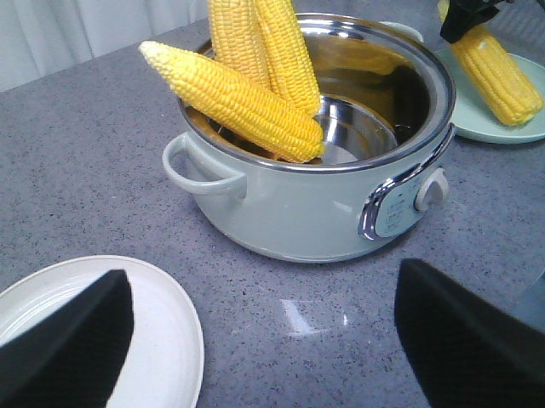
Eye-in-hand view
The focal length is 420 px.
In image coordinates, the gripper lies on the following side of the white plate located at (162,371): right.
Best lateral move for the gripper to clear the corn: right.
The corn is the target; the vertical direction the white plate located at (162,371) needs to travel in the image is up.
